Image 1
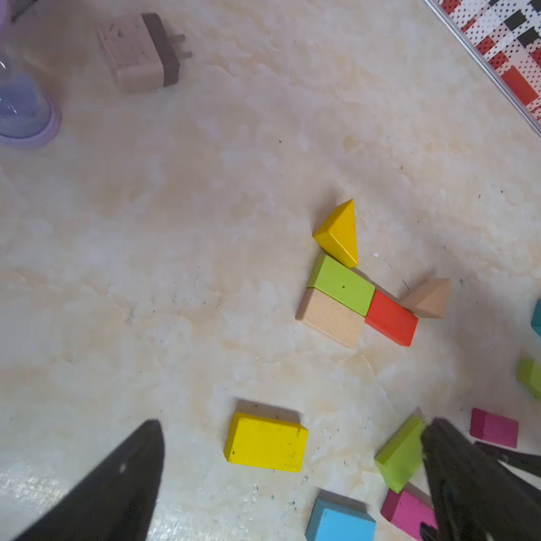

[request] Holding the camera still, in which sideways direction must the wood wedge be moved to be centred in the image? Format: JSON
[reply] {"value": "left"}
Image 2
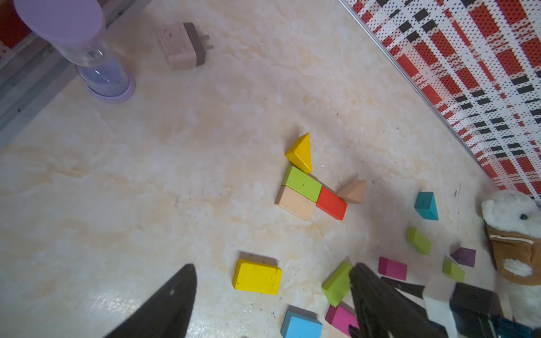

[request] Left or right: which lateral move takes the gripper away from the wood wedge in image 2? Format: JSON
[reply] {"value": "left"}
